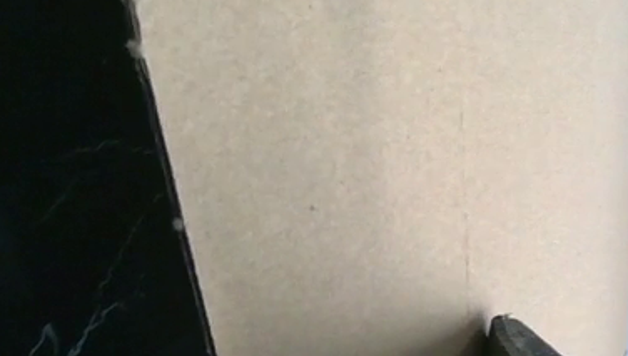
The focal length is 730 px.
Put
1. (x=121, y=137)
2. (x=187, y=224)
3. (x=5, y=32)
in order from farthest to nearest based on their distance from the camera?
1. (x=121, y=137)
2. (x=5, y=32)
3. (x=187, y=224)

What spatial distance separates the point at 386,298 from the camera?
0.357 feet

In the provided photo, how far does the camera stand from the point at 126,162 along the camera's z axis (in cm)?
14.3

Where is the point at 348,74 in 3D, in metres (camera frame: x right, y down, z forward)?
(0.005, -0.013, 0.092)

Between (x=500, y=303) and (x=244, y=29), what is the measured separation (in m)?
0.098

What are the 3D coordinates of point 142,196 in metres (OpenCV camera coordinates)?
(-0.033, 0.004, 0.147)

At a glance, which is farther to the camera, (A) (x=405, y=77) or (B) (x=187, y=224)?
(A) (x=405, y=77)

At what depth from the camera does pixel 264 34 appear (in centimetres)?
7.9

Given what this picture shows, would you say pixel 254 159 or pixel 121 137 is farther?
pixel 121 137

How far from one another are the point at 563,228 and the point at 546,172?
0.024m

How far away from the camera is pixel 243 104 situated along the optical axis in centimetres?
7.7

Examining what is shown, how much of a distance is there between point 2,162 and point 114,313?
0.038m

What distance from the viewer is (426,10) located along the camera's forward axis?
0.106 metres

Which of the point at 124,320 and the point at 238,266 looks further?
the point at 124,320

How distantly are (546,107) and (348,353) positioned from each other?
82 millimetres

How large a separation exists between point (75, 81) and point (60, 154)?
0.013m

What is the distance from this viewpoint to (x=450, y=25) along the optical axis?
113mm

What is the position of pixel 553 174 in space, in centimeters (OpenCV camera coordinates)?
(5.7, -0.1, 16.8)

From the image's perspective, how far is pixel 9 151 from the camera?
12.3 cm

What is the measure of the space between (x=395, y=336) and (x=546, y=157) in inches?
2.73

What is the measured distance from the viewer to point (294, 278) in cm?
8.9

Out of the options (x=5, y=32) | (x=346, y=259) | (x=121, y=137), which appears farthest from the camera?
(x=121, y=137)

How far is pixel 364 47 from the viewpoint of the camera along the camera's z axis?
0.095 meters
